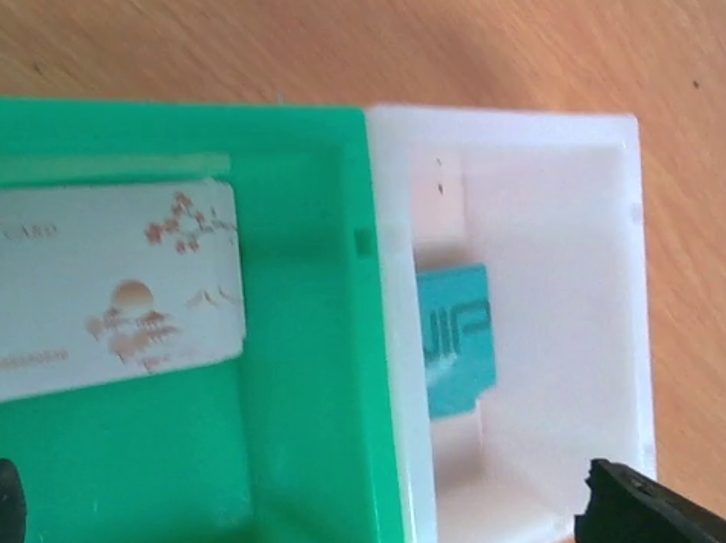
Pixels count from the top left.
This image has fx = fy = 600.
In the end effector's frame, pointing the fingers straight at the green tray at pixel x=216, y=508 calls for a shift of 31 millimetres to the left and 98 millimetres down.
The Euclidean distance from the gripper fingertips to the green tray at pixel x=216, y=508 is 135 millimetres.
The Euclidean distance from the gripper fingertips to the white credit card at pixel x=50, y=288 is 110 millimetres.
